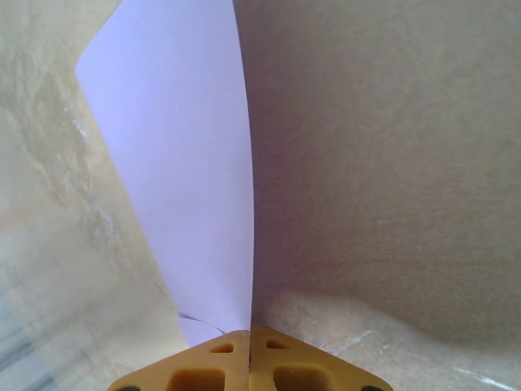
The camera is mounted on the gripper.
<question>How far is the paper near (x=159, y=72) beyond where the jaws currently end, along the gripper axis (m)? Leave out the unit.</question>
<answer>0.045</answer>
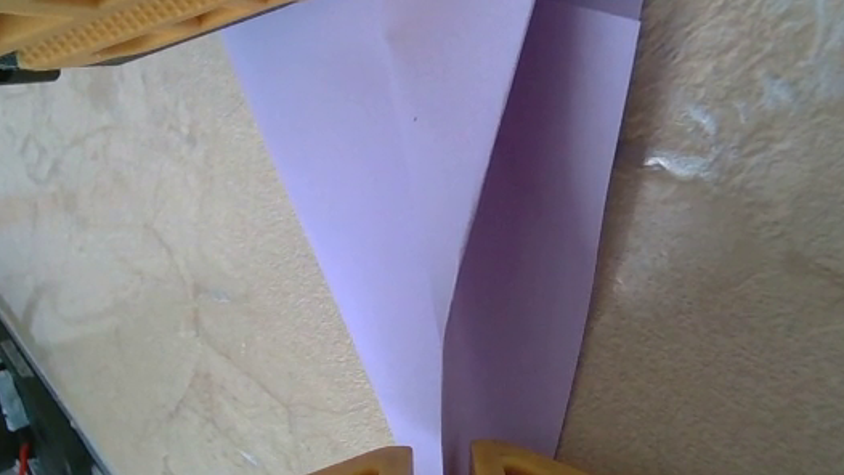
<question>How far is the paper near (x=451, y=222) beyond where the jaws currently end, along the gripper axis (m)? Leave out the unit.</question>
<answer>0.019</answer>
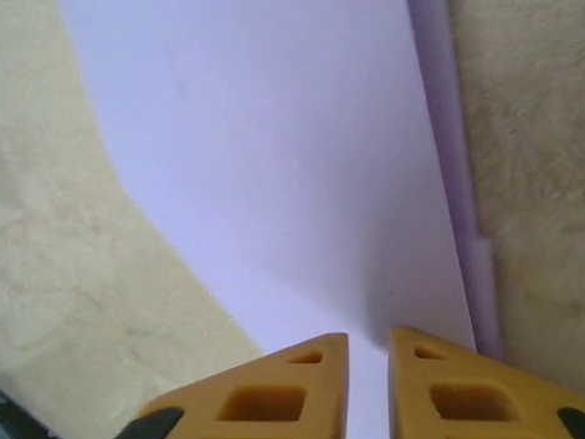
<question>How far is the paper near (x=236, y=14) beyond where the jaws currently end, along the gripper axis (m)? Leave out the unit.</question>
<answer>0.019</answer>
